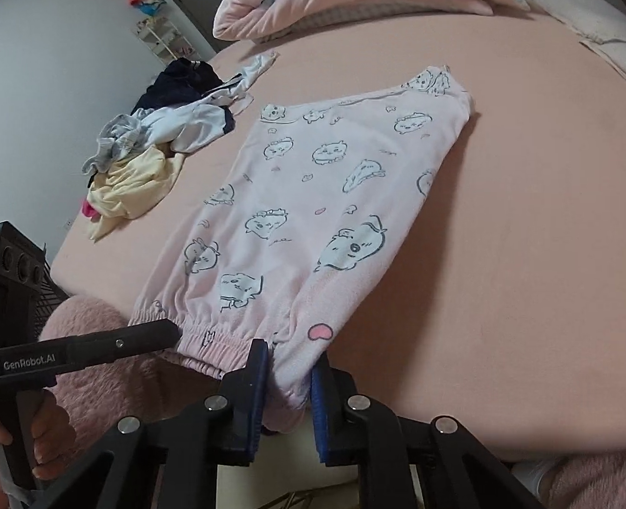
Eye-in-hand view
Prompt: Compared with the spot at 448,223, is the spot at 238,379 closer to the camera?
Response: yes

Prompt: Compared with the spot at 472,329, is the spot at 190,183 closer to the camera?
Response: no

Prompt: Compared with the spot at 376,347, is the spot at 113,141 closer to the camera?
Response: no

Prompt: I want to know how far the spot at 144,221 is from the camera.
Response: 0.420 meters

Prompt: Estimate the distance that separates the spot at 376,347 and the spot at 472,329.
Response: 0.063 meters

Prompt: Based on this photo, what's the distance between the spot at 144,221 and the spot at 238,379?
Response: 0.432 meters

Prompt: What distance separates the spot at 448,223 from the spot at 190,183?
Response: 0.372 meters

